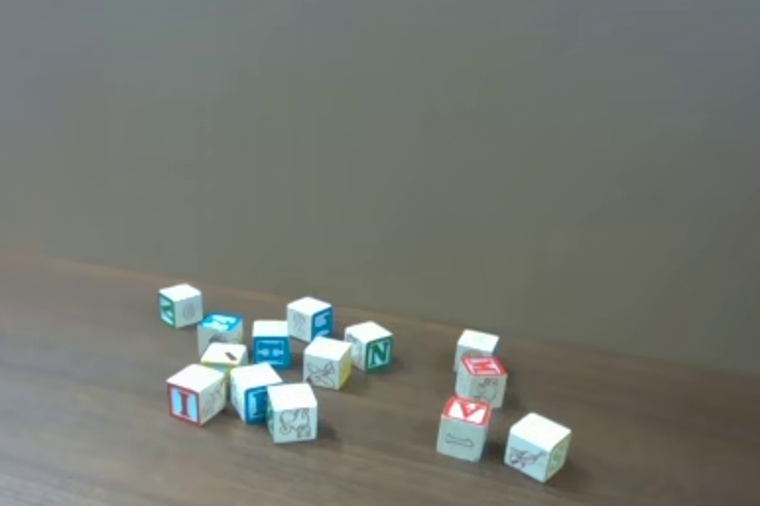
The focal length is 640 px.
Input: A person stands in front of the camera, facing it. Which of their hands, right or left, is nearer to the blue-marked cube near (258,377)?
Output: Right.
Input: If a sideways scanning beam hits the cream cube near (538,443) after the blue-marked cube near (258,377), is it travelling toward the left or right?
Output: Right.
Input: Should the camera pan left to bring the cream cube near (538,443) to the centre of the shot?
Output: No.
